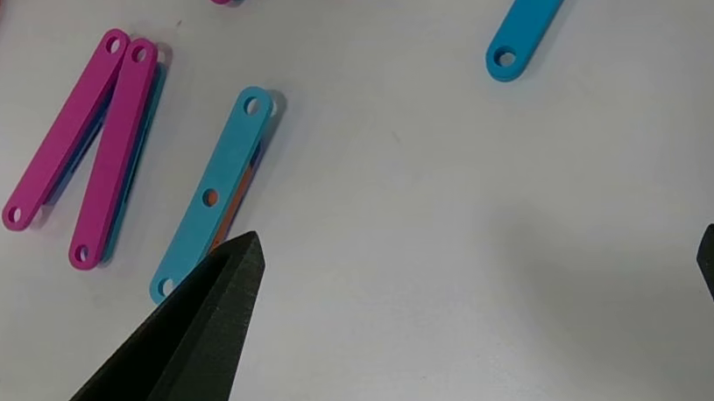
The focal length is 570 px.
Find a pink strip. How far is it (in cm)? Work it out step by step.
Location: (88, 96)
Edge pixels: (11, 230), (124, 32)
Apparent span = sqrt((124 - 11)^2 + (230 - 32)^2) = 228 px
Physical span ≈ 13.0 cm
Depth = focal length * physical span / apparent span = 570 * 13.0 / 228 = 32.5 cm
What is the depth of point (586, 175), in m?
0.243
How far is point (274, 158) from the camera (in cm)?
28.8
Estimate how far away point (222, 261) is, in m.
0.111
